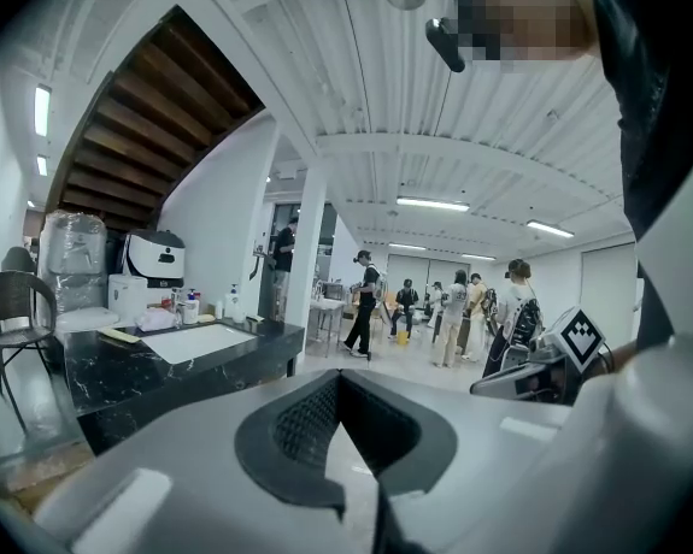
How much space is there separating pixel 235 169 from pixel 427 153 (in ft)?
6.739

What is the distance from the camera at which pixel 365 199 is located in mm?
3714

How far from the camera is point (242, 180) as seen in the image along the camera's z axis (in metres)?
1.486

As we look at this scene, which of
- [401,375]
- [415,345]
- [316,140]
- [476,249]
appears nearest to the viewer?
[316,140]

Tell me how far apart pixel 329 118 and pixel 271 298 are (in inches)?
90.41

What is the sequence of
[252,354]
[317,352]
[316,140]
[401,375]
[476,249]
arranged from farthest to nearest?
[476,249] → [317,352] → [401,375] → [316,140] → [252,354]

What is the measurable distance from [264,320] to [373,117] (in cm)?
225.1

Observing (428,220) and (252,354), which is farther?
(428,220)

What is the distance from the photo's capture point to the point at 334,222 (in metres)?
4.950

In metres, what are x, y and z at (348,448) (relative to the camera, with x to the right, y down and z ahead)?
(0.029, 1.377, 1.126)

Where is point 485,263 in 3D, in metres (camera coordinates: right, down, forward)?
(3.867, -0.409, 4.414)

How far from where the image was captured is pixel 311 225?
88.87 inches

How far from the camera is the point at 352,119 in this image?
5.529ft

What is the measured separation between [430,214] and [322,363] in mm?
3707

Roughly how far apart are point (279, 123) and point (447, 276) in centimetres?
486.6

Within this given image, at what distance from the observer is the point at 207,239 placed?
1525 mm

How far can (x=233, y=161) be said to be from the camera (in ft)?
5.040

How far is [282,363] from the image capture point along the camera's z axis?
0.822 m

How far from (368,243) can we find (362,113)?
3502mm

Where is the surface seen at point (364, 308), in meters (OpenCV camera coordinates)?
(0.282, 0.497, 2.798)

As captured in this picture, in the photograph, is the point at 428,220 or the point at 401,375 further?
the point at 428,220

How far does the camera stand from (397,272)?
4828 millimetres
